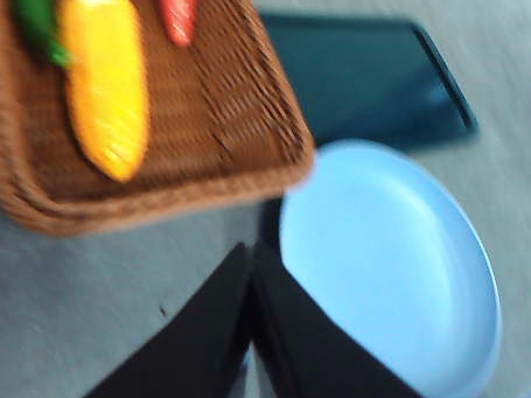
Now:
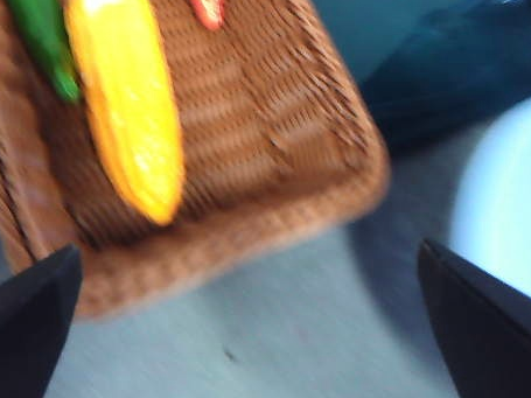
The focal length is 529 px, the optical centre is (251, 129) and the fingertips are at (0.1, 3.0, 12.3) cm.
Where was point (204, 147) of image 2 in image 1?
[161, 136]
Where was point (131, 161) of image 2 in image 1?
[103, 126]
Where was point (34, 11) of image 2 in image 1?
[32, 1]
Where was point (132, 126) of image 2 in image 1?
[109, 98]
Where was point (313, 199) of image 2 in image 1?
[254, 175]
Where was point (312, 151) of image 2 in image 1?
[254, 149]
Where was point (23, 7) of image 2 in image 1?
out of view
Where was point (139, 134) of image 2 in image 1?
[113, 105]
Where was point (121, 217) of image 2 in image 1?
[81, 179]
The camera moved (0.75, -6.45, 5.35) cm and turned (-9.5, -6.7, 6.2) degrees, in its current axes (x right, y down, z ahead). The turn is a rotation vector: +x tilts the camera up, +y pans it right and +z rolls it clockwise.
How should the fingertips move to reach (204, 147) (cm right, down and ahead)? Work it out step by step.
Same point in image 1: (161, 136)
Lens distortion: small
With the camera's turn undone = (161, 136) rotated by (9.5, 6.7, -6.2) degrees = (220, 55)
Parallax in y = 55 - 147 = -92 px
Pixels from centre = 55 - 129 = -74 px
Depth = (focal length · move down - pixels from centre · move ahead) / parallax = (529 · (-6.45) - (-74) · 5.35) / (-92) = (-3412.05 - (-395.9)) / (-92) = -3016.15 / (-92) = 32.8 cm
Right of the camera = (x - centre x) · depth / focal length = (204 - 251) · 32.8 / 529 = -2.9 cm
Down from the camera = (y - centre y) · depth / focal length = (147 - 129) · 32.8 / 529 = 1.1 cm
From the fingertips = (right, down, depth) - fingertips = (-2.9, 1.1, 32.8) - (0.1, 3.0, 12.3) = (-3.0, -1.9, 20.5) cm
Between the fingers? no
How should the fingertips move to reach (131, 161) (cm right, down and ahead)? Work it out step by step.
Same point in image 1: (103, 126)
Lens distortion: small
With the camera's turn undone = (103, 126) rotated by (9.5, 6.7, -6.2) degrees = (162, 51)
Parallax in y = 51 - 161 = -110 px
Pixels from centre = 51 - 129 = -78 px
Depth = (focal length · move down - pixels from centre · move ahead) / parallax = (529 · (-6.45) - (-78) · 5.35) / (-110) = (-3412.05 - (-417.3)) / (-110) = -2994.75 / (-110) = 27.2 cm
Right of the camera = (x - centre x) · depth / focal length = (131 - 251) · 27.2 / 529 = -6.2 cm
Down from the camera = (y - centre y) · depth / focal length = (161 - 129) · 27.2 / 529 = 1.6 cm
From the fingertips = (right, down, depth) - fingertips = (-6.2, 1.6, 27.2) - (0.1, 3.0, 12.3) = (-6.3, -1.4, 14.9) cm
Between the fingers? no
